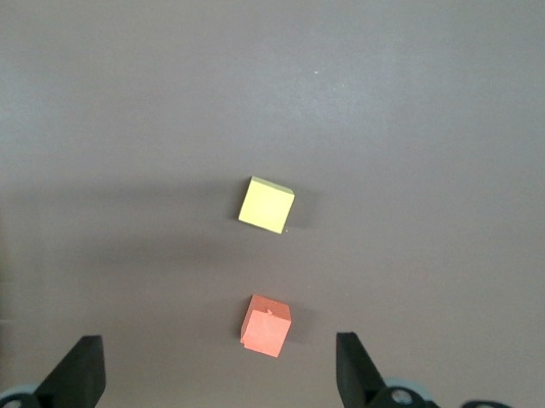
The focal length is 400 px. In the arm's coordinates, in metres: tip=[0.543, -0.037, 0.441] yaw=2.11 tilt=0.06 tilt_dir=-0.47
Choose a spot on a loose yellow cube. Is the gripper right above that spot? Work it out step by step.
Loose yellow cube: at (265, 204)
Where the gripper would land: (250, 197)
Offset right in the picture: about 0.021 m
Offset up in the picture: about -0.010 m
Picture right, in the arm's axes = (cos(yaw), sin(yaw)) = (cos(2.11), sin(2.11)) = (-0.513, 0.858)
Picture up, in the arm's axes = (-sin(yaw), cos(yaw)) = (-0.858, -0.513)
Move = offset right * picture right + offset up * picture up = 0.021 * (-0.513, 0.858) + (-0.010) * (-0.858, -0.513) = (-0.002, 0.023) m
Goal = tip + move = (0.543, -0.037) + (-0.002, 0.023) = (0.541, -0.014) m
Distance to move = sqrt((-0.002)^2 + 0.023^2) = 0.023 m
Lined up (within 0.02 m)? 0.023 >= 0.02, so no
